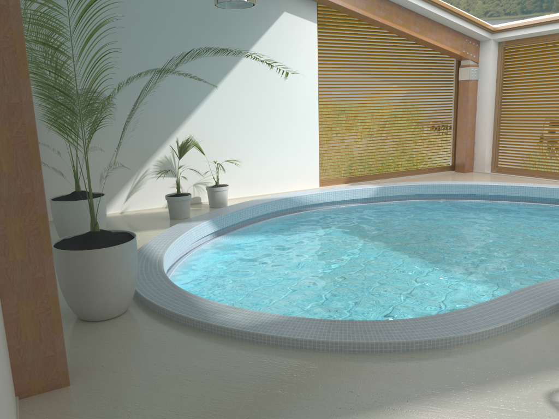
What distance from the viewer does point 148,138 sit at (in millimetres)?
8253

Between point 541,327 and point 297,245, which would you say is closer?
point 541,327

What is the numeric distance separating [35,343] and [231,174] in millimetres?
6412

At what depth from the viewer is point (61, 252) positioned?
3743mm

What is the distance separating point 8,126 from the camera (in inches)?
104

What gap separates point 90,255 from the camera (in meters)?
3.72

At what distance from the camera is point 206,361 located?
3.27 metres

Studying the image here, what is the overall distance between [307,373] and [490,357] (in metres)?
1.23

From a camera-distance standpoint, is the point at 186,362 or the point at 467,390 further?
the point at 186,362

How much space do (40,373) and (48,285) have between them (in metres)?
0.55

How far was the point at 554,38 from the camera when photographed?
32.7ft

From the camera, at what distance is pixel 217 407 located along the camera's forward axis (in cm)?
277

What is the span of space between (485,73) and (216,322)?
10.0 metres

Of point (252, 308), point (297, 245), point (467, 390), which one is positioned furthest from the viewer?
point (297, 245)

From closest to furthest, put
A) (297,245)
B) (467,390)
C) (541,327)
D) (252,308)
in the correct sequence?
1. (467,390)
2. (541,327)
3. (252,308)
4. (297,245)

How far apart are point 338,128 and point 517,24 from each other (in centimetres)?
768

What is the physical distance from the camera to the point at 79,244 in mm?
3908

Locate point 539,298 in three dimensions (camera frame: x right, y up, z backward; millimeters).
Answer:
(2119, -729, -3952)

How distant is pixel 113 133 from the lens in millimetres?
7963

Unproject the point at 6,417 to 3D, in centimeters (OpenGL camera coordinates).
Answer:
(-117, -89, -207)

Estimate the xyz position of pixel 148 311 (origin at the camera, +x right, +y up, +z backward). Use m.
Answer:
(-1.12, -0.87, -4.13)

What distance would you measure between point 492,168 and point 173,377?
10.5 meters

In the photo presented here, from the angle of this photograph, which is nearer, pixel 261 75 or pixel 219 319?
pixel 219 319
